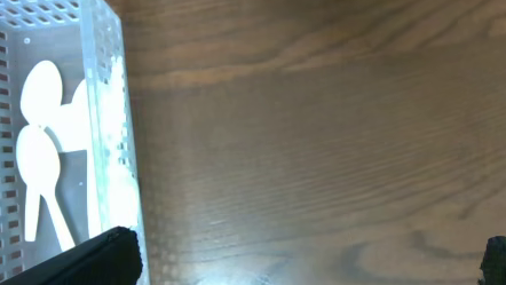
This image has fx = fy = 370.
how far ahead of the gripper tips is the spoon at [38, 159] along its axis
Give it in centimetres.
Looks like 22.3 cm.
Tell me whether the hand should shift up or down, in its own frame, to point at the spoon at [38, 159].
Shift down.
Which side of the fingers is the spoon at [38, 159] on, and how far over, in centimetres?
25.1 cm to the left, roughly.
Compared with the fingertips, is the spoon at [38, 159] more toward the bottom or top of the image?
The spoon at [38, 159] is closer to the top edge than the fingertips.
